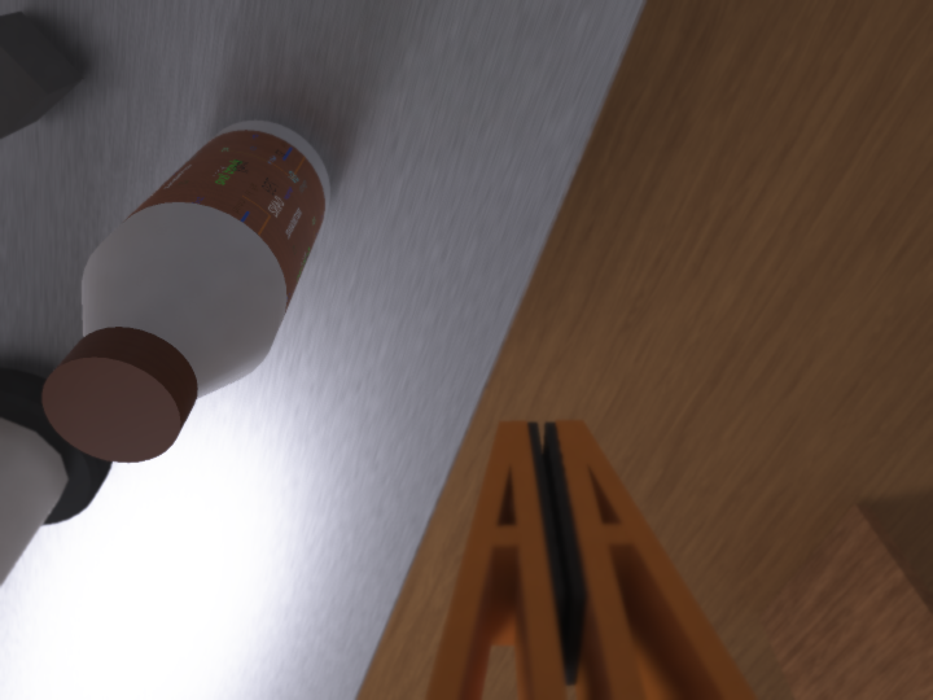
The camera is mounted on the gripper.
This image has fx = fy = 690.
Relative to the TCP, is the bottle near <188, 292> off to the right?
no
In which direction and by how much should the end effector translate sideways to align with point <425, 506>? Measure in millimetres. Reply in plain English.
About 31 mm to the left, I think.
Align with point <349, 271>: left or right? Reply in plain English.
Hmm, left.
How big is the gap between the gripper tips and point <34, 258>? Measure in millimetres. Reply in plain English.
About 292 mm from point <34, 258>.
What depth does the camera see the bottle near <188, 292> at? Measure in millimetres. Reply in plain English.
That's 173 mm.
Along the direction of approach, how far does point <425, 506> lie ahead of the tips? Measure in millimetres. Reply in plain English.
Estimated 207 mm.
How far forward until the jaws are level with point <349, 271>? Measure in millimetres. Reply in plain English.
About 207 mm along the axis.
